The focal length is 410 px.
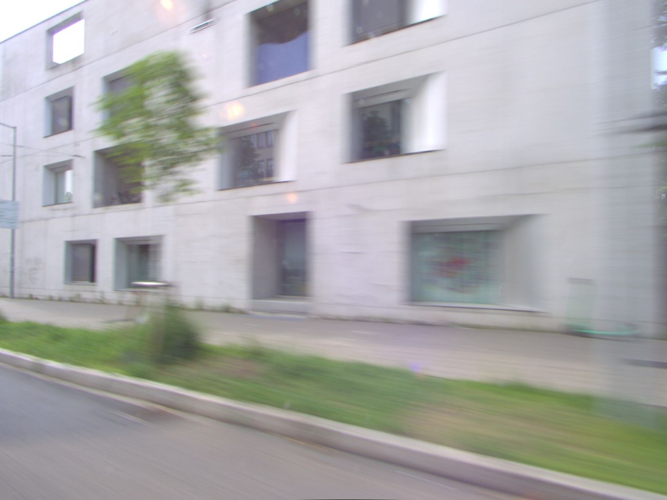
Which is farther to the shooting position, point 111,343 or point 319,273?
point 319,273

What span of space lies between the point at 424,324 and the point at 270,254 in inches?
248

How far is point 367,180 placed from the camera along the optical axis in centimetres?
1130

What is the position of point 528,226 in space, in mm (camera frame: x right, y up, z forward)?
(4476, 505, 9218)

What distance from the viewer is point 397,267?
10722 millimetres

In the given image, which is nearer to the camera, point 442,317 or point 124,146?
point 124,146

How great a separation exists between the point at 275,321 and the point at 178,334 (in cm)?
494

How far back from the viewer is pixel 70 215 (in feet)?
64.0

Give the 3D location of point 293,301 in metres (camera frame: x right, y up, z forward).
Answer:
(-1.21, -1.54, 12.65)

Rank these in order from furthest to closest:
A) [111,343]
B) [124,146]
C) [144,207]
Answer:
[144,207] → [111,343] → [124,146]

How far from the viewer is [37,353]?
7.34 metres

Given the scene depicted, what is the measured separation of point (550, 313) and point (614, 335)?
4.27 ft

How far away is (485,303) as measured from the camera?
10.0 m

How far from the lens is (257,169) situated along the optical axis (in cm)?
1744

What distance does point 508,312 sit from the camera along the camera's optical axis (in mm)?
9256

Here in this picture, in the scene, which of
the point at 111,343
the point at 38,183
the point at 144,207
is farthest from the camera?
the point at 38,183

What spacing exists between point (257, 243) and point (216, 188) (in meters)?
2.52

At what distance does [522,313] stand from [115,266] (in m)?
15.9

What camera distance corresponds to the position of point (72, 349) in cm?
732

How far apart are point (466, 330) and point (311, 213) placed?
5.46 meters

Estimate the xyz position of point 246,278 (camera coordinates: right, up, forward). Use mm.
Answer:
(-2846, -918, 13552)

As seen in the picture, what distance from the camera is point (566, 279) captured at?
8.68 metres

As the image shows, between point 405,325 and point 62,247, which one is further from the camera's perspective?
point 62,247
